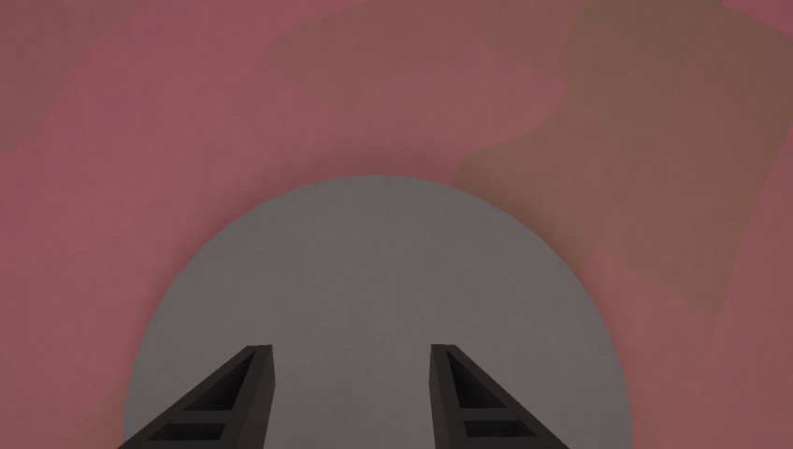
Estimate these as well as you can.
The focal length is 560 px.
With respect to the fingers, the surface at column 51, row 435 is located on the left.
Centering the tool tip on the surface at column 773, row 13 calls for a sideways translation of 13 cm to the right.
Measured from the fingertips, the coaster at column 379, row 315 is 3 cm away.
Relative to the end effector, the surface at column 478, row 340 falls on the right.
